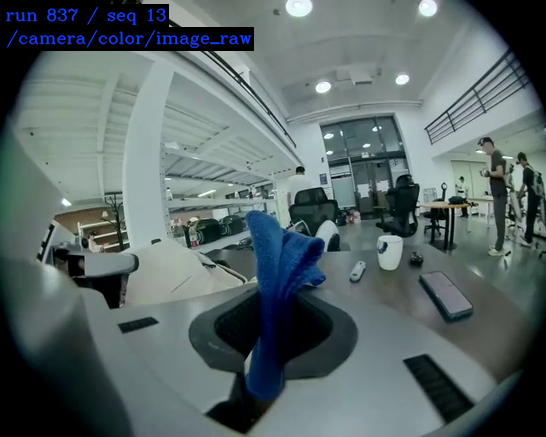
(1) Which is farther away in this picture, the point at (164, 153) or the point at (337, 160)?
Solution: Probably the point at (337, 160).
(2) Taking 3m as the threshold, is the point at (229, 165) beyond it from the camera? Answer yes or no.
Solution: No
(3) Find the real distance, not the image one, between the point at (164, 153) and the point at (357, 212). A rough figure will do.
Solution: Close to 5.5m.
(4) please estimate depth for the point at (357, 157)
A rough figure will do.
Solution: Its depth is about 4.5m.
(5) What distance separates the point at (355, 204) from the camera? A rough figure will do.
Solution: It's about 4.7m away.
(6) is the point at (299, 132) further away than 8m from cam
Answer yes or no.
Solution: No
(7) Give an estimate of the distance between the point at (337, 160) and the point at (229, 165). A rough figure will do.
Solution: I'd say 5.0m.
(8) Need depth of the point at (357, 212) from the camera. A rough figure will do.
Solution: About 4.5m.
